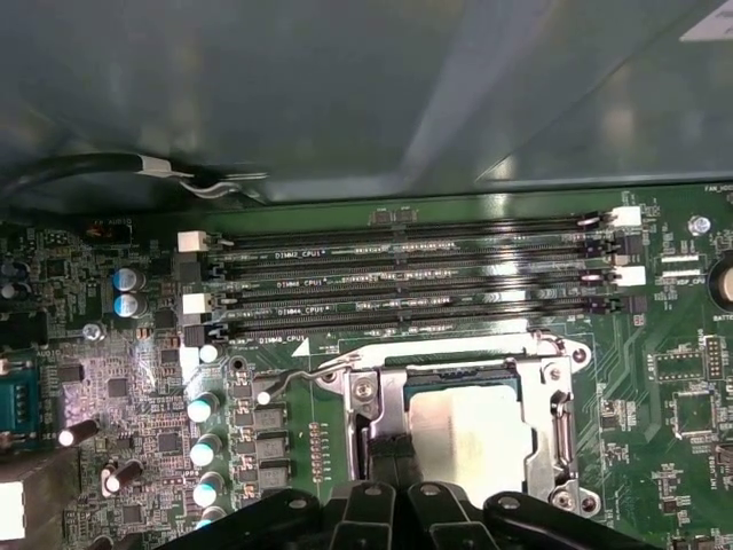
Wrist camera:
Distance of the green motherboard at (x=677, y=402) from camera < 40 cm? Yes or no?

yes

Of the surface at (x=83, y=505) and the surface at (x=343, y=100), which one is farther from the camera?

the surface at (x=83, y=505)

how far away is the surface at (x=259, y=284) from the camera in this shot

approx. 16.2 cm

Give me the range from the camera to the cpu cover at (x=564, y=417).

approx. 16.3 cm

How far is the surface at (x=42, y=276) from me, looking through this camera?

approx. 16.0 cm

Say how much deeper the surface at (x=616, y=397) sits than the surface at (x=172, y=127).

approx. 7.3 cm

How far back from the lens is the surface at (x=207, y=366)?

approx. 16.3 cm

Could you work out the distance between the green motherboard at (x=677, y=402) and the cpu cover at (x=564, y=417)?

approx. 4.9 cm

